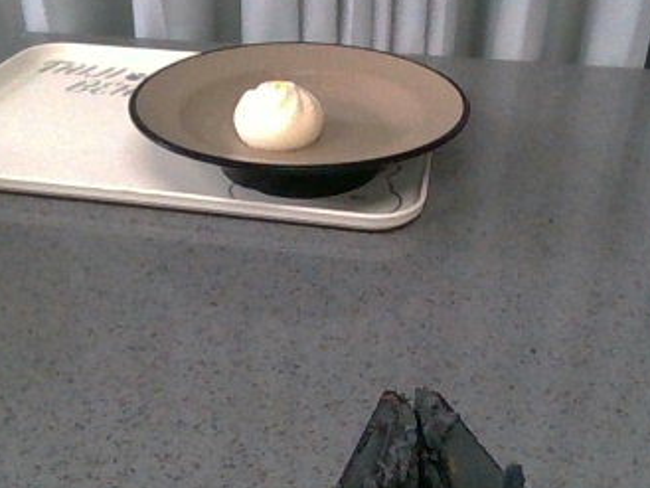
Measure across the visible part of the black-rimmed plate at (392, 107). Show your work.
Actual size: about 20.7 cm
Opposite edges: (133, 120), (465, 120)
Size in pixels = 465 - 133 = 332 px
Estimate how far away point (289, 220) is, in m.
0.470
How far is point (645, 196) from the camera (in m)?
0.515
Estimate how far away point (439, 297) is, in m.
0.410
